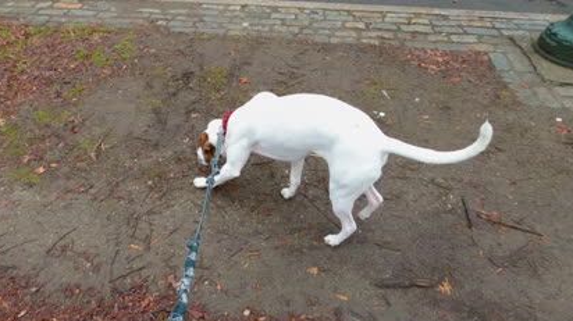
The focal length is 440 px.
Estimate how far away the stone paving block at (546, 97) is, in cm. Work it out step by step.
Endpoints: (531, 88), (562, 106)
True size ≈ 45.0 cm
Size in the image = √((562 − 531)² + (106 − 88)²) = 36 px
Distance from the camera = focal length × true size / size in the image = 440 × 45.0 / 36 = 550.0 cm
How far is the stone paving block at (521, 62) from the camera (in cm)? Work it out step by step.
Endpoints: (505, 53), (534, 70)
True size ≈ 47.8 cm
Size in the image = √((534 − 505)² + (70 − 53)²) = 34 px
Distance from the camera = focal length × true size / size in the image = 440 × 47.8 / 34 = 618.6 cm
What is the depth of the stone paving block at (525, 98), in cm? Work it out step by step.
Endpoints: (514, 93), (539, 98)
True size ≈ 31.3 cm
Size in the image = √((539 − 514)² + (98 − 93)²) = 25 px
Distance from the camera = focal length × true size / size in the image = 440 × 31.3 / 25 = 550.9 cm
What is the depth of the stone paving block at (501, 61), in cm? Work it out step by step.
Endpoints: (488, 53), (511, 67)
True size ≈ 38.5 cm
Size in the image = √((511 − 488)² + (67 − 53)²) = 27 px
Distance from the camera = focal length × true size / size in the image = 440 × 38.5 / 27 = 627.4 cm
